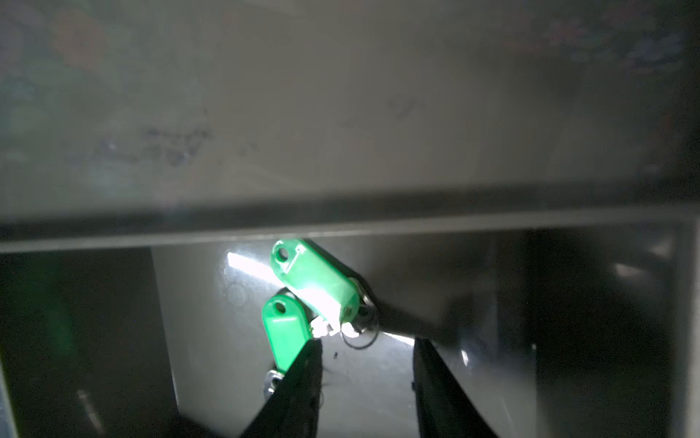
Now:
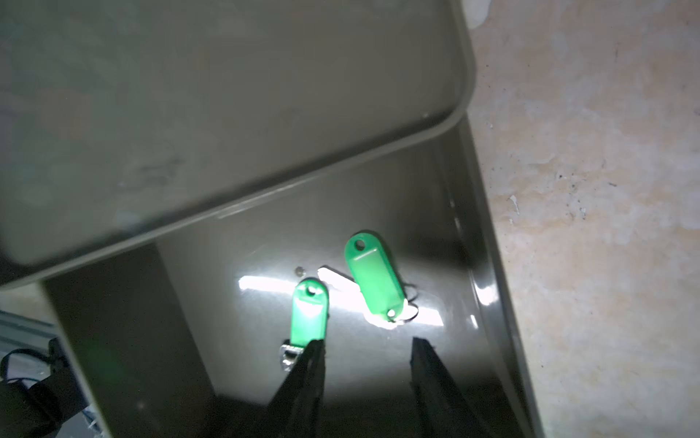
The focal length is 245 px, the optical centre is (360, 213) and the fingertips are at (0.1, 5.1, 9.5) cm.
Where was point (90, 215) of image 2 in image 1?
[56, 180]
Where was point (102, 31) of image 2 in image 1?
out of view
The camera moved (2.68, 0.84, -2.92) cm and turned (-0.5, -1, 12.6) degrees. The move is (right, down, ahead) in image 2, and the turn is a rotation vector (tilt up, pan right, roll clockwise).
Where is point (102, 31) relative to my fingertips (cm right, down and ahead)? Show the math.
Match in image 1: out of view, so can't triangulate
Depth by eye ≈ 8.0 cm
Right of the camera ≈ -8.5 cm
Down from the camera ≈ -5.5 cm
Offset = (right, down, depth) - fingertips = (-8.5, -5.5, 8.0) - (0.1, 5.1, 9.5) = (-8.6, -10.6, -1.5) cm
Between the fingers? no
